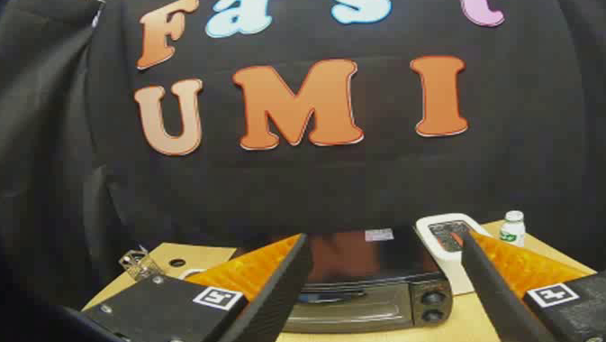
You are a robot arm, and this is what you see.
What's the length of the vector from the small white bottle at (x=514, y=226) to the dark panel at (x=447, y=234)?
15.4 cm
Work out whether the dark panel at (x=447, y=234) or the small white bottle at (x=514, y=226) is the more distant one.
the dark panel
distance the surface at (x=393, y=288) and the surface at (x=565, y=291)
38.5 cm
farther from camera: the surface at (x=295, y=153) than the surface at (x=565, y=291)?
yes
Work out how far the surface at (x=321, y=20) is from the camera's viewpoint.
79.3 cm
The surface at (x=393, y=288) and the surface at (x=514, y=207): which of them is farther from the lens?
the surface at (x=514, y=207)
